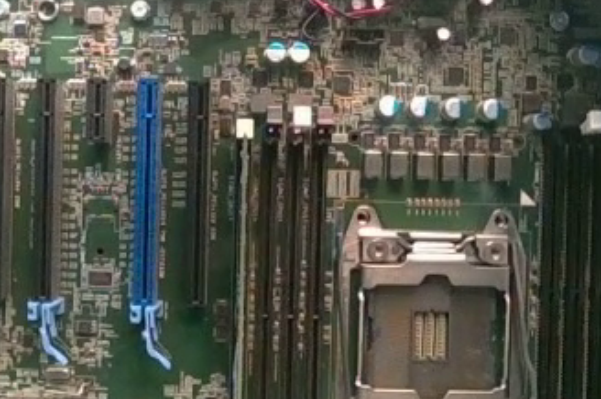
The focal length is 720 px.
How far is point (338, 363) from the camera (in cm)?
29.5
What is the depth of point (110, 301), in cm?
29.9
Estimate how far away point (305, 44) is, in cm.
29.7
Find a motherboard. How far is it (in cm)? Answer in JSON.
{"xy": [187, 211], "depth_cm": 29.3}
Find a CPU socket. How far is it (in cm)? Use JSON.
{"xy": [427, 313], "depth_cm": 29.3}
